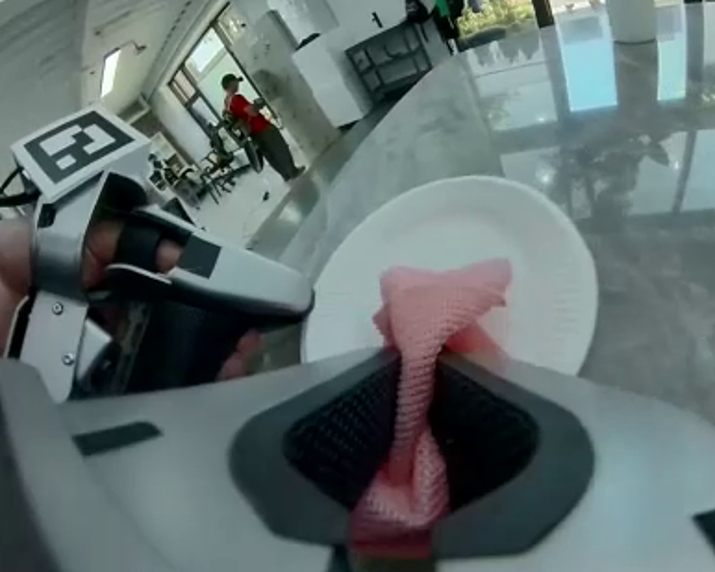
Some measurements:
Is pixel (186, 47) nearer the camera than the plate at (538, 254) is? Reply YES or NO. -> NO
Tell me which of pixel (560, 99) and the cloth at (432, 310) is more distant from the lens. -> pixel (560, 99)
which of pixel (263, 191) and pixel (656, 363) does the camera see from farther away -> pixel (263, 191)
